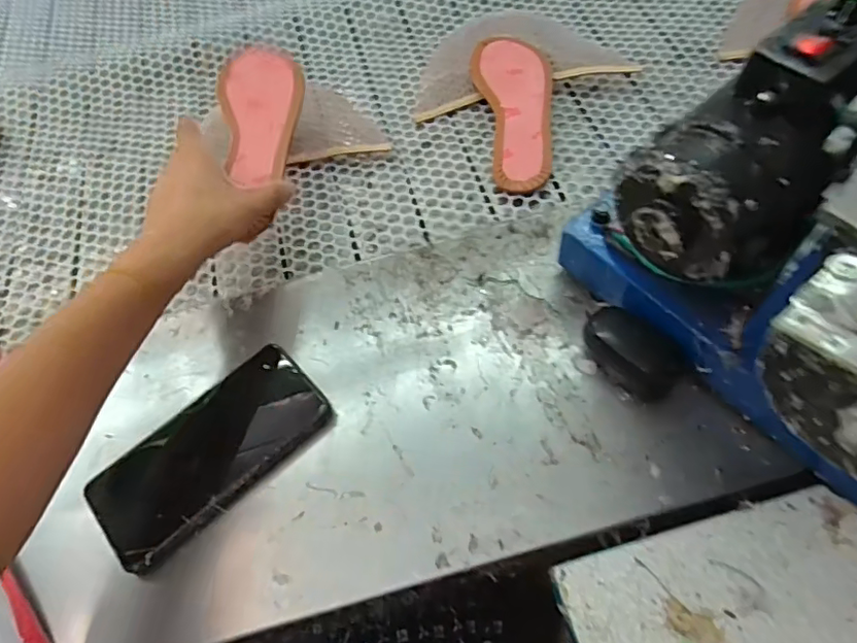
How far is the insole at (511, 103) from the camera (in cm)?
57.3
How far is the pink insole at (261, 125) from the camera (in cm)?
51.9
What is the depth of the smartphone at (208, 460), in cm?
40.4
